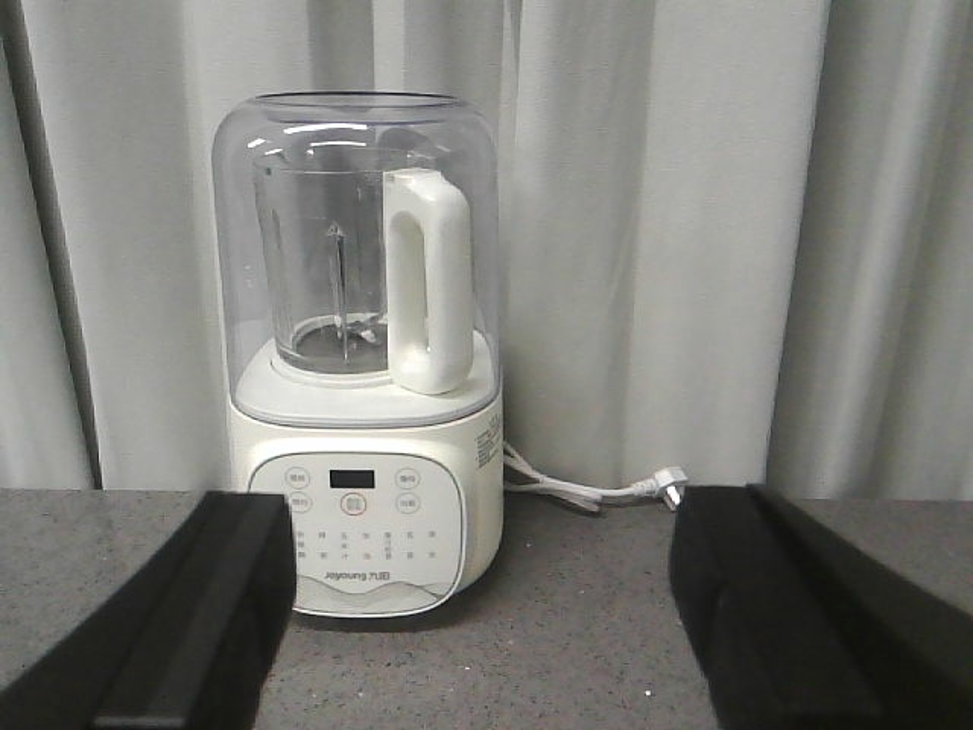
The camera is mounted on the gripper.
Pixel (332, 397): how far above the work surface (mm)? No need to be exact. Around 174 millimeters
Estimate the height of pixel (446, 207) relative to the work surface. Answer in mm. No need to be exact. Around 303 millimeters
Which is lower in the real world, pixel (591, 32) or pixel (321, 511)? Pixel (321, 511)
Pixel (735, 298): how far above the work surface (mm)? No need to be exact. Around 192 millimeters
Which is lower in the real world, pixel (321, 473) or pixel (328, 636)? Pixel (328, 636)
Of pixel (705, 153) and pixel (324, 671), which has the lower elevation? Pixel (324, 671)
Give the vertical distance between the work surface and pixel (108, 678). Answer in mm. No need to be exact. Around 343 millimeters
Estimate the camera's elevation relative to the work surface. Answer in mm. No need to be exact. Around 399 millimeters
